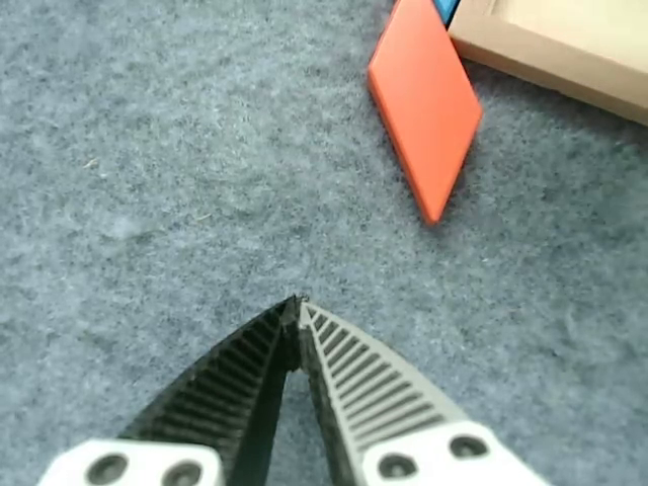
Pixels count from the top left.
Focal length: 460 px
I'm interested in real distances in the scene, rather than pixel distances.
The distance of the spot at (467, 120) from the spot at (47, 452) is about 15.7 cm.
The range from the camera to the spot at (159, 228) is 13.9 cm.
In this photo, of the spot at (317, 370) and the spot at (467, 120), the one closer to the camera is the spot at (317, 370).
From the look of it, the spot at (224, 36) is 14.3 cm from the camera.
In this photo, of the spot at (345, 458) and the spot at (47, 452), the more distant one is the spot at (47, 452).
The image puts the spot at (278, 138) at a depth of 13.8 cm.
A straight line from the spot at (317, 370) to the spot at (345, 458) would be 2.5 cm long.
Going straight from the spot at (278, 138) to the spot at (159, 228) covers 4.5 cm.
